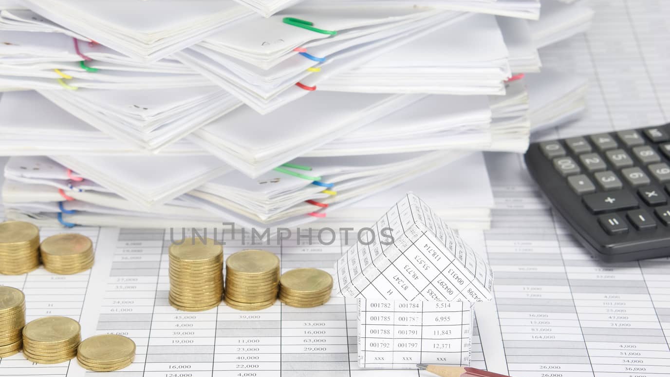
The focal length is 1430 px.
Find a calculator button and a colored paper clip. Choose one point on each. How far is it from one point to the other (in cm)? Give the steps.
Calculator button: pixel (610, 201), depth ~ 60.4 cm
Colored paper clip: pixel (307, 26), depth ~ 56.0 cm
Offset in the image plane ~ 14.6 cm
Depth offset = 60.4 - 56.0 = 4.4 cm
Straight-line distance = sqrt(offset in the image plane**2 + depth offset**2) = sqrt(14.6**2 + 4.4**2) = 15.2 cm
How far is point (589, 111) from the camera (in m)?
0.698
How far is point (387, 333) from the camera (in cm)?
53.1
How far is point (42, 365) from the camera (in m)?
0.544
